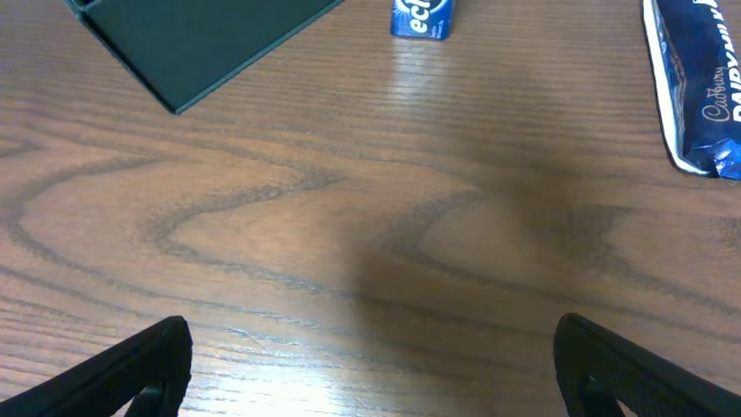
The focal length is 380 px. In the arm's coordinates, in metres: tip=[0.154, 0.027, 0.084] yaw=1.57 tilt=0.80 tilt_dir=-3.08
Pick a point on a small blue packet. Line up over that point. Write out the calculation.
Small blue packet: pixel (418, 27)
Spot straight below the gripper: (379, 348)
Gap right in the image ≈ 0.026 m
Gap up in the image ≈ 0.191 m
Image right, in the arm's axes = (cos(yaw), sin(yaw)) = (cos(1.57), sin(1.57)) = (0.001, 1.000)
Image up, in the arm's axes = (-sin(yaw), cos(yaw)) = (-1.000, 0.001)
Move = gap right × image right + gap up × image up = 0.026 × (0.001, 1.000) + 0.191 × (-1.000, 0.001) = (-0.191, 0.026) m
Target = tip + move = (0.154, 0.027) + (-0.191, 0.026) = (-0.037, 0.053) m
Distance to move = √((-0.191)² + 0.026²) = 0.193 m
Lined up to begin with (within 0.02 m)? 0.193 ≥ 0.02, so no
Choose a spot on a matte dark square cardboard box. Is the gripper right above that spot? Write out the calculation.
Matte dark square cardboard box: pixel (183, 42)
Spot straight below the gripper: (379, 348)
Gap right in the image ≈ -0.108 m
Gap up in the image ≈ 0.161 m
Image right, in the arm's axes = (cos(yaw), sin(yaw)) = (cos(1.57), sin(1.57)) = (0.001, 1.000)
Image up, in the arm's axes = (-sin(yaw), cos(yaw)) = (-1.000, 0.001)
Move = gap right × image right + gap up × image up = -0.108 × (0.001, 1.000) + 0.161 × (-1.000, 0.001) = (-0.161, -0.108) m
Target = tip + move = (0.154, 0.027) + (-0.161, -0.108) = (-0.007, -0.081) m
Distance to move = √((-0.161)² + (-0.108)²) = 0.194 m
Lined up (within 0.02 m)? 0.194 ≥ 0.02, so no
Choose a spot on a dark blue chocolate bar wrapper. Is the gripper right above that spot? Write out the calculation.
Dark blue chocolate bar wrapper: pixel (690, 45)
Spot straight below the gripper: (379, 348)
Gap right in the image ≈ 0.179 m
Gap up in the image ≈ 0.162 m
Image right, in the arm's axes = (cos(yaw), sin(yaw)) = (cos(1.57), sin(1.57)) = (0.001, 1.000)
Image up, in the arm's axes = (-sin(yaw), cos(yaw)) = (-1.000, 0.001)
Move = gap right × image right + gap up × image up = 0.179 × (0.001, 1.000) + 0.162 × (-1.000, 0.001) = (-0.162, 0.179) m
Target = tip + move = (0.154, 0.027) + (-0.162, 0.179) = (-0.008, 0.206) m
Distance to move = √((-0.162)² + 0.179²) = 0.241 m
Lined up (within 0.02 m)? 0.241 ≥ 0.02, so no
